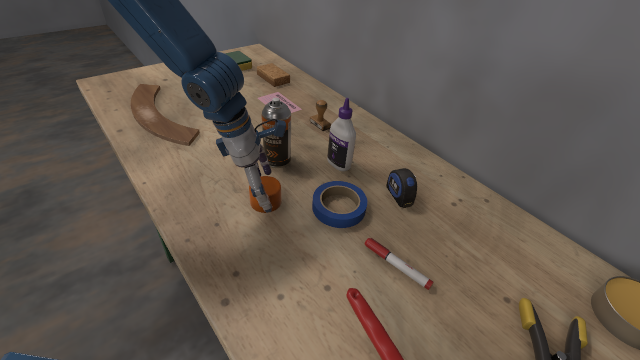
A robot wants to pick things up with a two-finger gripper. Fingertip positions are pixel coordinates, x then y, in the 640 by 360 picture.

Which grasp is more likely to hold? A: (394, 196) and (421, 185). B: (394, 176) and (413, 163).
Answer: A

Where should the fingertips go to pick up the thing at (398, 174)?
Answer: [[384, 175], [421, 193]]

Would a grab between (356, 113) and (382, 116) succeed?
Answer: No

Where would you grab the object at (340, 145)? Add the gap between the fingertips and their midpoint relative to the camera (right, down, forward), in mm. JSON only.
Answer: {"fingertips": [[332, 111], [357, 115]], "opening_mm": 54, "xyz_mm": [53, -140, 729]}

